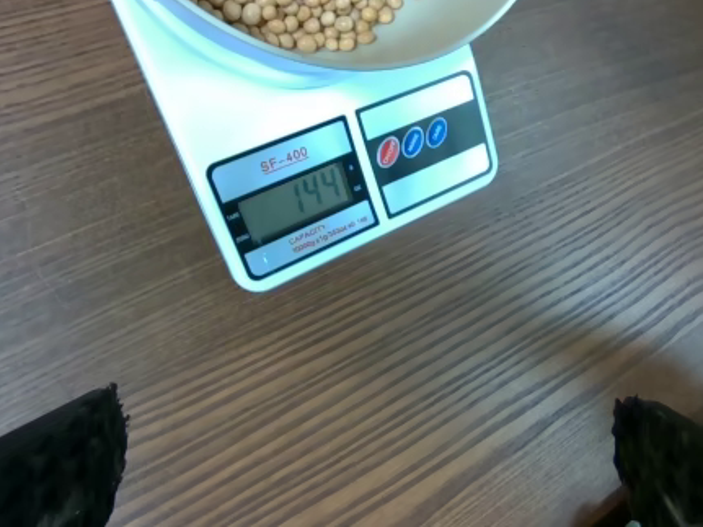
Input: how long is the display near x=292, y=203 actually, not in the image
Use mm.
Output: 50 millimetres.
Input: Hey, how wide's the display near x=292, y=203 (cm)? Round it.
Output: 2 centimetres.
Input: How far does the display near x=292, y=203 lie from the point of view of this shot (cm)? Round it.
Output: 24 centimetres.
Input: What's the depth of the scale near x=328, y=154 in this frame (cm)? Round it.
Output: 24 centimetres.
